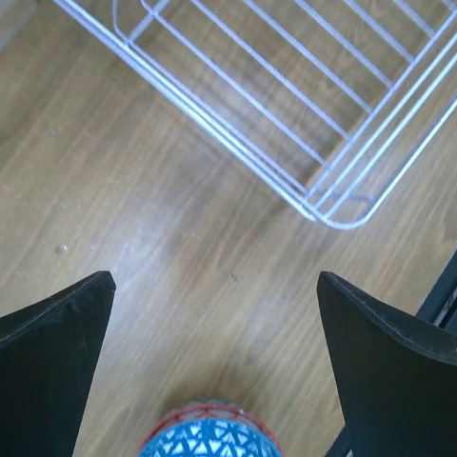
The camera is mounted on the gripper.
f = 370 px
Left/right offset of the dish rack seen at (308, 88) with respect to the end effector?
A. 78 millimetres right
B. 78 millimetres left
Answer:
A. 78 millimetres right
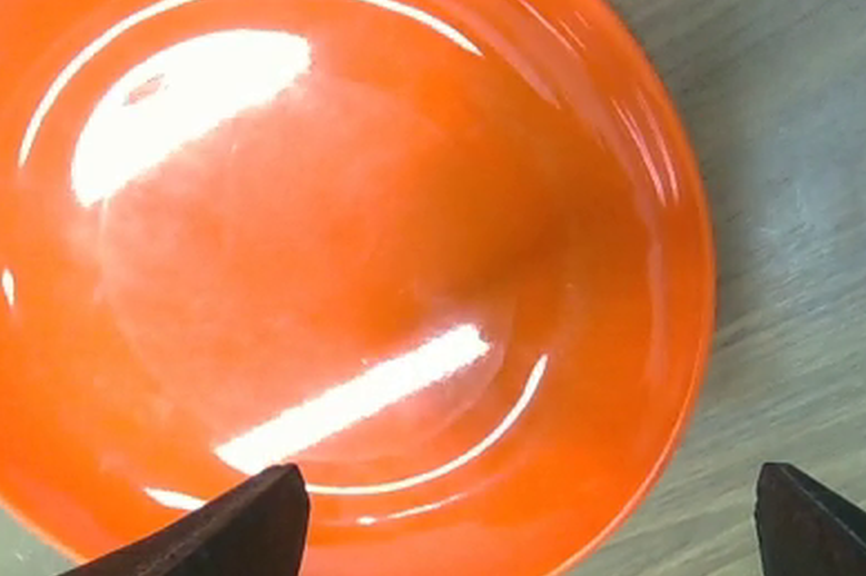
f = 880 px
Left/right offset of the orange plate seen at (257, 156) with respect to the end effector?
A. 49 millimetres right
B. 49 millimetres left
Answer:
B. 49 millimetres left
